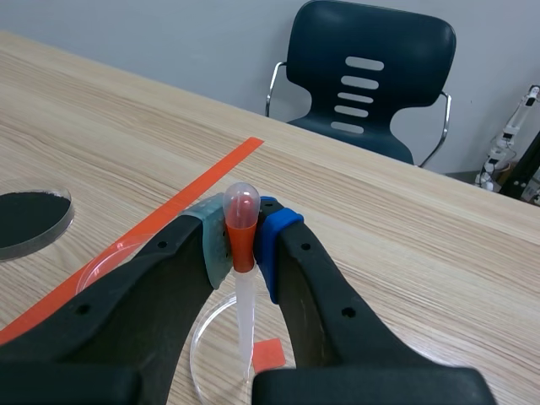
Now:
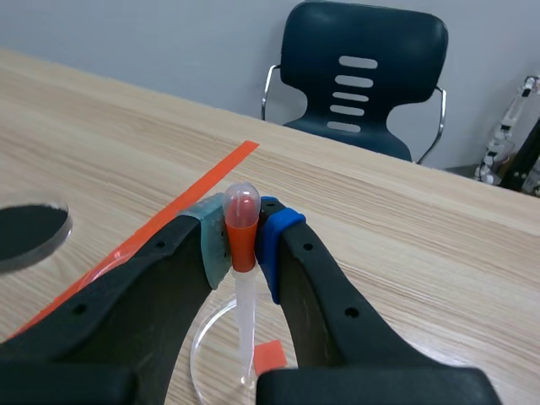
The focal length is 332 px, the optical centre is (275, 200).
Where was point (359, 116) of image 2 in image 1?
[363, 117]
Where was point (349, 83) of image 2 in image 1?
[355, 84]
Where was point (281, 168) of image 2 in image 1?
[285, 166]
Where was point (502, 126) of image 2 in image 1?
[504, 135]
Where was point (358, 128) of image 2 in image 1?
[361, 129]
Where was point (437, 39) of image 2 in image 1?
[445, 43]
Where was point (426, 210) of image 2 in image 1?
[429, 215]
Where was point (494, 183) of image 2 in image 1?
[494, 190]
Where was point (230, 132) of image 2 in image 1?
[236, 127]
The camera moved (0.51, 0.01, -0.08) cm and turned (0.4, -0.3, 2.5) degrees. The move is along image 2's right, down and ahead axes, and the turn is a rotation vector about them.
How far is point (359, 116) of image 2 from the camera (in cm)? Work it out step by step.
Match in image 1: (363, 117)
Lens distortion: small
Without the rotation = (363, 117) rotated by (-0.4, 0.3, -2.5) degrees = (361, 116)
Disparity in x = 361 - 359 = 2 px, too small to triangulate
Estimated depth ≈ 106.2 cm
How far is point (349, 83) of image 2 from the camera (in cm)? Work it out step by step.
Match in image 1: (355, 84)
Lens distortion: small
Without the rotation = (355, 84) rotated by (-0.4, 0.3, -2.5) degrees = (352, 83)
Disparity in x = 352 - 349 = 3 px, too small to triangulate
Estimated depth ≈ 98.6 cm
